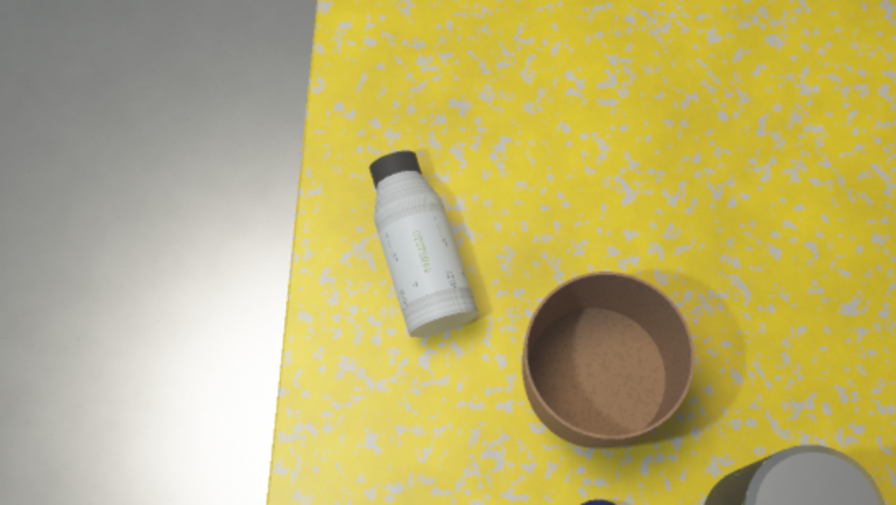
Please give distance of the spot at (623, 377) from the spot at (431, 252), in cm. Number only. 13.6
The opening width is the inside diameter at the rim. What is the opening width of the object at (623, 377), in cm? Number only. 8.7
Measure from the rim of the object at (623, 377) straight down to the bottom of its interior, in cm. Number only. 7.1
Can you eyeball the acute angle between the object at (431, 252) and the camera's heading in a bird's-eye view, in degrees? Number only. 13
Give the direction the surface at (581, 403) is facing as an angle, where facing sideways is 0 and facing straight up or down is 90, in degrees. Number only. 90
